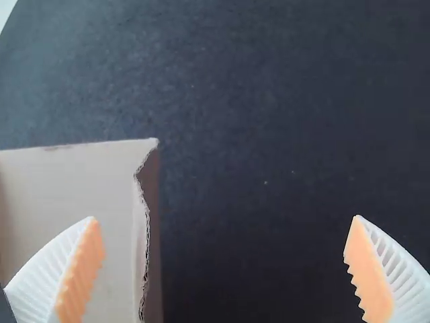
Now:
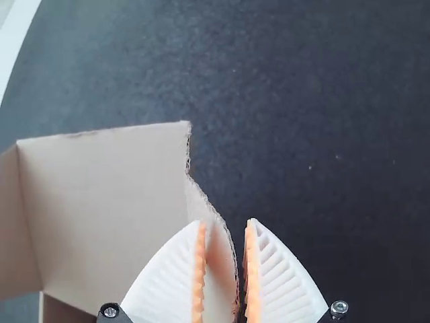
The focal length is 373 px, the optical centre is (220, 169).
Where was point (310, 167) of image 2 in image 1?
[265, 182]
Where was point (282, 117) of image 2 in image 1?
[239, 133]
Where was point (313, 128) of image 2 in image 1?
[269, 143]
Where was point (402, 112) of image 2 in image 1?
[360, 127]
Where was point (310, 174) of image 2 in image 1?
[265, 189]
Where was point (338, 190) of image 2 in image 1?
[294, 205]
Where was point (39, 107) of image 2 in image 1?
[6, 119]
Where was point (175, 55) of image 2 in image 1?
[136, 70]
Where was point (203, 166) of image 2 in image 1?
[160, 181]
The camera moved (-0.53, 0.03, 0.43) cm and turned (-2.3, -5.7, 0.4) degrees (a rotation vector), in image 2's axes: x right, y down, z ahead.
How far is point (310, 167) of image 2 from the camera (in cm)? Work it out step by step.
In image 1: (265, 182)
Lens distortion: small
With the camera's turn undone = (265, 182) rotated by (2.3, 5.7, -0.4) degrees = (303, 167)
Shift in x = 303 - 310 = -7 px, too small to triangulate
Depth ~ 28.3 cm
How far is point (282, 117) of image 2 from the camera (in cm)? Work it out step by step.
In image 1: (239, 133)
Lens distortion: small
With the camera's turn undone = (239, 133) rotated by (2.3, 5.7, -0.4) degrees = (276, 117)
Shift in x = 276 - 282 = -6 px, too small to triangulate
Depth ~ 30.7 cm
